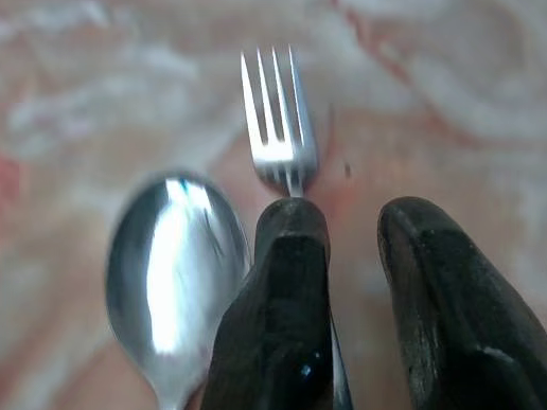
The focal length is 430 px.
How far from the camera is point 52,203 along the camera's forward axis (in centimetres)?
14.7

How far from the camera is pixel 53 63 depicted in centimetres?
19.3

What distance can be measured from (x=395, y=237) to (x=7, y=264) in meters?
0.12

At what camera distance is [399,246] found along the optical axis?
81 millimetres

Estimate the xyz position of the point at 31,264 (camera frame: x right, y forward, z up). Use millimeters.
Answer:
(-76, 134, -19)

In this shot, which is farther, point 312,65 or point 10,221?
point 312,65

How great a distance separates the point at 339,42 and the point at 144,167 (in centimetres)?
10.3

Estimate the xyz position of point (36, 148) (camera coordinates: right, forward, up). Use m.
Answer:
(-0.090, 0.163, 0.021)

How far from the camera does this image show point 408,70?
0.581 feet

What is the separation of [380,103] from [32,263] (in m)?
0.14

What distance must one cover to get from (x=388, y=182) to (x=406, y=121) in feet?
0.10

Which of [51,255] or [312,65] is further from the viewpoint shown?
[312,65]

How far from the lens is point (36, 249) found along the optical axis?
0.449ft

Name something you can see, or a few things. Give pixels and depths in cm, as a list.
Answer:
- fork [288, 156]: 14.3 cm

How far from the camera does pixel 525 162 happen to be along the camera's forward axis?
147 mm

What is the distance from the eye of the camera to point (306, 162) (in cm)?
14.2

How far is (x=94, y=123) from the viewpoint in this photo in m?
0.17
